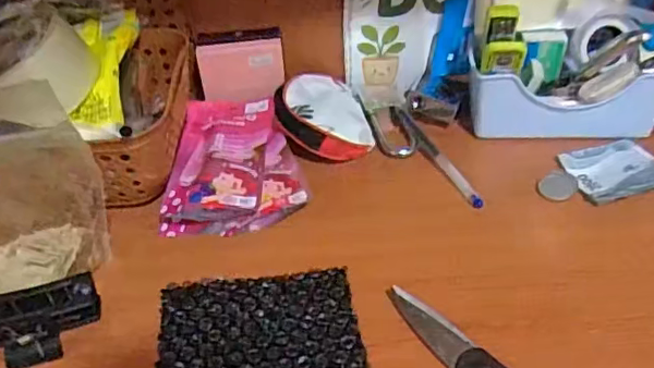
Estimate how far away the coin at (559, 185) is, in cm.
49.1
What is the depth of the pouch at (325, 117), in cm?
54.3
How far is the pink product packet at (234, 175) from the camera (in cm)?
51.4
